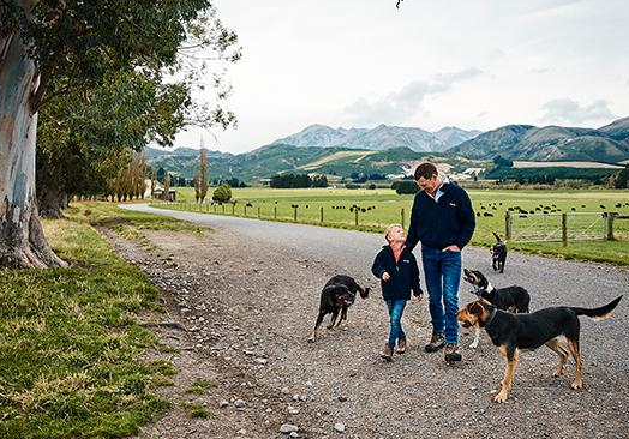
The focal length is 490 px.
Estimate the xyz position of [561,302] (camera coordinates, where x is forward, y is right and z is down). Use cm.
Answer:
(993, 492, 166)

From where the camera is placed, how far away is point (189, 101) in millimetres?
20964

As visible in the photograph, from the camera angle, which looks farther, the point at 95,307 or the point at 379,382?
the point at 95,307

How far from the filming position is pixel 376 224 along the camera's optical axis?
33.8 m

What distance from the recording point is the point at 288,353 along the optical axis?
23.3 feet

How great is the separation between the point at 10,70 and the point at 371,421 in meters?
11.2

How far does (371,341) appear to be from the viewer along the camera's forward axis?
7510 mm

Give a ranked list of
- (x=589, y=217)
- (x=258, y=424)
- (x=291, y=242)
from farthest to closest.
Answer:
(x=589, y=217) > (x=291, y=242) > (x=258, y=424)

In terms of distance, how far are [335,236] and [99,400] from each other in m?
18.4

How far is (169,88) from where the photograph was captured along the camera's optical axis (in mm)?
21679

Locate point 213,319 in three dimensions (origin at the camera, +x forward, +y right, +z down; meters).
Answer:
(9.04, -1.85, 1.83)

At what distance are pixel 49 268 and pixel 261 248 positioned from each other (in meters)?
7.92

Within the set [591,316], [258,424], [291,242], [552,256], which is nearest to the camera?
[258,424]

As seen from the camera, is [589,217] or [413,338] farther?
[589,217]

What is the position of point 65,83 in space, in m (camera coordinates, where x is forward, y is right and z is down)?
(14.14, -7.17, -3.92)

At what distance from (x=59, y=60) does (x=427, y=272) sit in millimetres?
8693

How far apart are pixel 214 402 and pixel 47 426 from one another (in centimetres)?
159

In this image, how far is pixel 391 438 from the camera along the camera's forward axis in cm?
461

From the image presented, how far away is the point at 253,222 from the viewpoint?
34.0 m

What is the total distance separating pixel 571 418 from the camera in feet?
16.0

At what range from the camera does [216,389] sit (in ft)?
18.9

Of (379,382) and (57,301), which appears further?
(57,301)

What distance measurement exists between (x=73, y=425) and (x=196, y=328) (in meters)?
3.97
